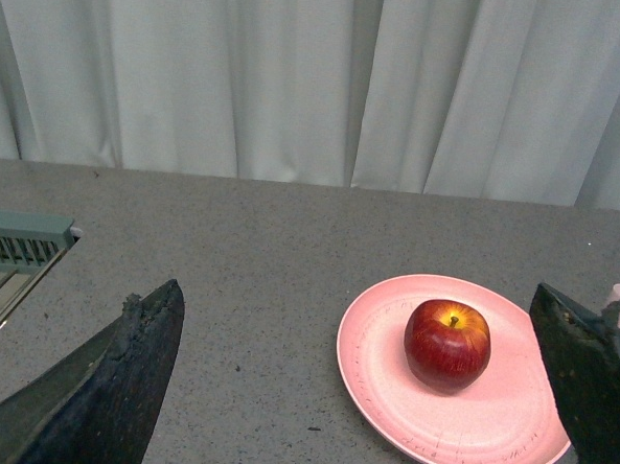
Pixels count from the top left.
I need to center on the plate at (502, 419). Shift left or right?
right
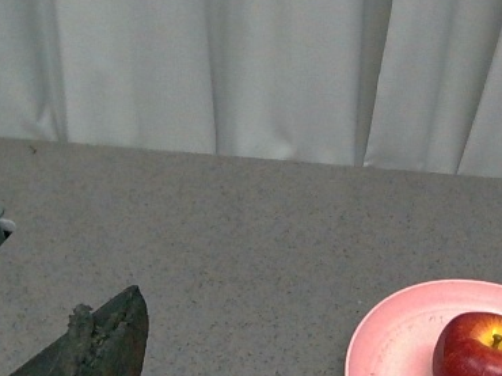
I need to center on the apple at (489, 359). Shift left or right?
right
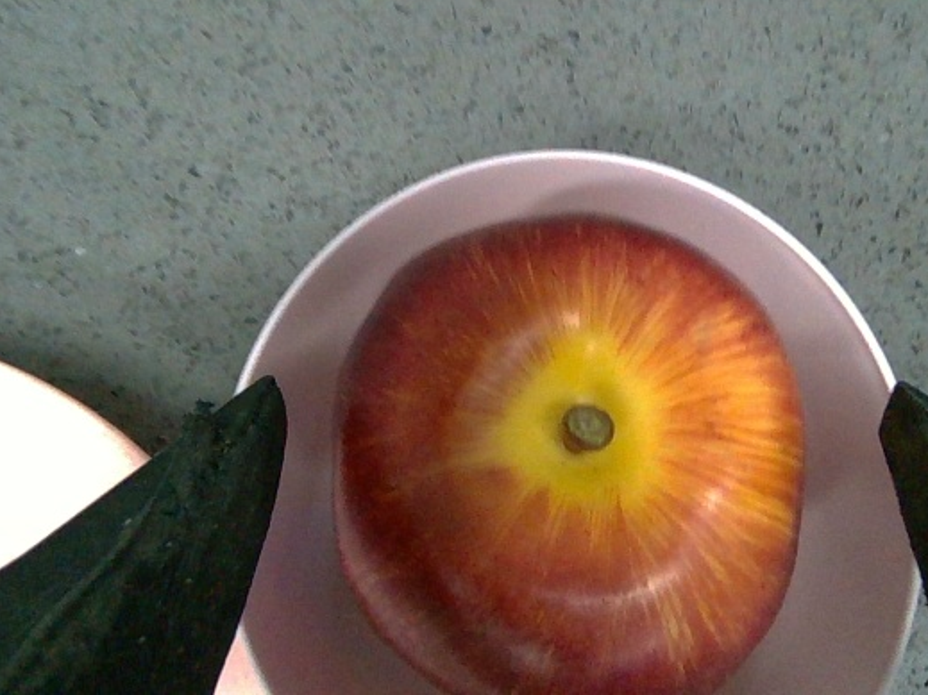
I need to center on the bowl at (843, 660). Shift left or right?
right
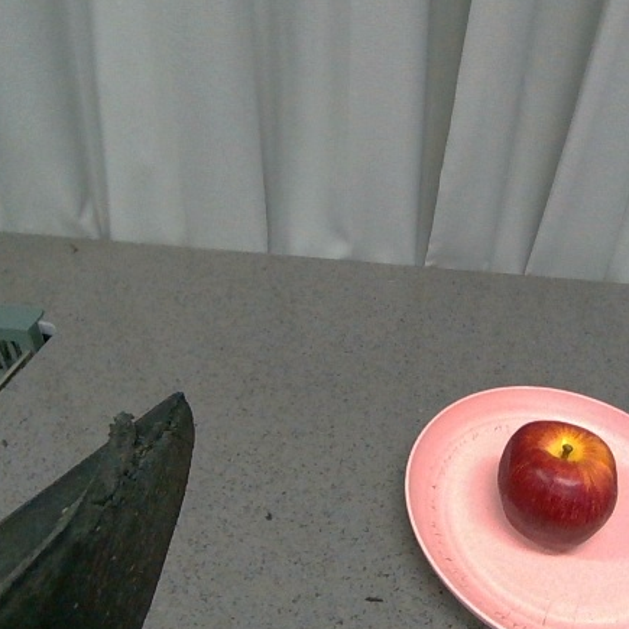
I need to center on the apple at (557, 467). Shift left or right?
right
